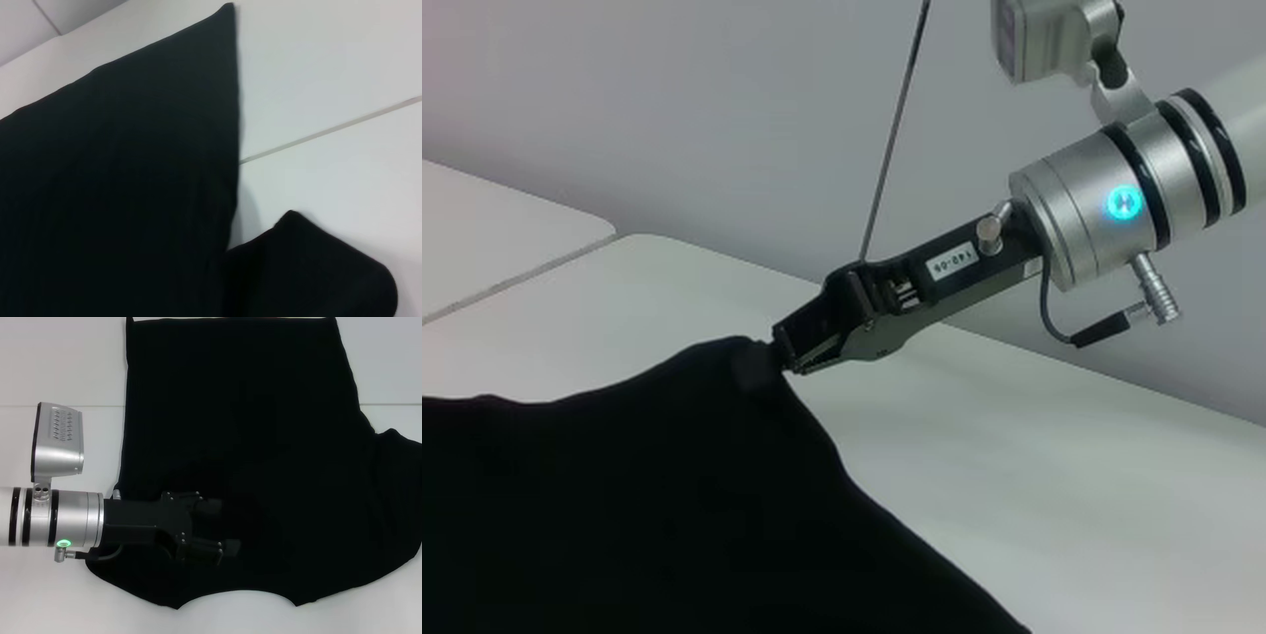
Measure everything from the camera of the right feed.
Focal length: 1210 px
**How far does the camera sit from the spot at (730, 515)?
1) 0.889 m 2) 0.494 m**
2)

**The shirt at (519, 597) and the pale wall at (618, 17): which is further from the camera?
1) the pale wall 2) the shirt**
1)

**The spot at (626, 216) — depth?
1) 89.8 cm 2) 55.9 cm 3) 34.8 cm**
1)

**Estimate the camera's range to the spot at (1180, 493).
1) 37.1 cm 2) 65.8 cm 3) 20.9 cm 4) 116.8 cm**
2)

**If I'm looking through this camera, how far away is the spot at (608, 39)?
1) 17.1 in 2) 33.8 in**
2)

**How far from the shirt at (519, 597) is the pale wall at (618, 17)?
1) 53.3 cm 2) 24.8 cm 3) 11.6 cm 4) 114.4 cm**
1)

